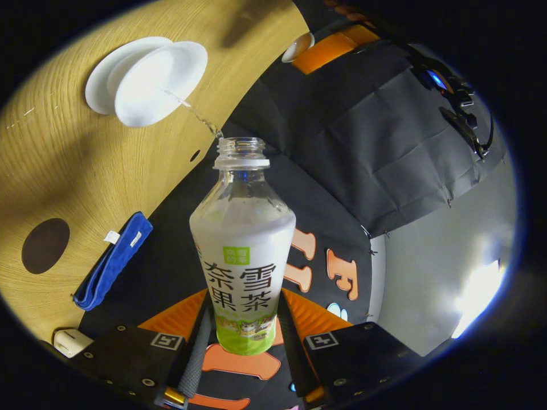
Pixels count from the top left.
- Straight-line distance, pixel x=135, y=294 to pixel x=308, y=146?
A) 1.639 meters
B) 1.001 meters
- B)
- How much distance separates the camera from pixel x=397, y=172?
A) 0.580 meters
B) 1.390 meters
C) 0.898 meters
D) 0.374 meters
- C)
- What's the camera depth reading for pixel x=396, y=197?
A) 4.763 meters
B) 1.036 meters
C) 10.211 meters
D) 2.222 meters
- B)
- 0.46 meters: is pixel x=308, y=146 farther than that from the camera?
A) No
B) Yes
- B)
